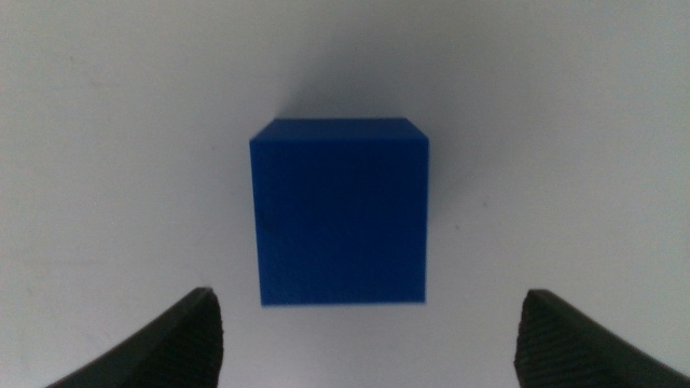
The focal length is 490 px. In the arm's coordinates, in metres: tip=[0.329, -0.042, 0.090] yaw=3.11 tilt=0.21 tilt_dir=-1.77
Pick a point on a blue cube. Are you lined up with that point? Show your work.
Blue cube: at (341, 167)
Spot straight below the gripper: (362, 301)
Error right in the image ≈ -0.006 m
Error up in the image ≈ 0.039 m
Image right, in the arm's axes = (cos(yaw), sin(yaw)) = (cos(3.11), sin(3.11)) = (-1.000, 0.032)
Image up, in the arm's axes = (-sin(yaw), cos(yaw)) = (-0.032, -1.000)
Move = error right * image right + error up * image up = -0.006 * (-1.000, 0.032) + 0.039 * (-0.032, -1.000) = (0.005, -0.039) m
Target = tip + move = (0.329, -0.042) + (0.005, -0.039) = (0.334, -0.081) m
Distance to move = sqrt(0.005^2 + (-0.039)^2) = 0.039 m
Lined up (within 0.02 m)? 0.039 >= 0.02, so no
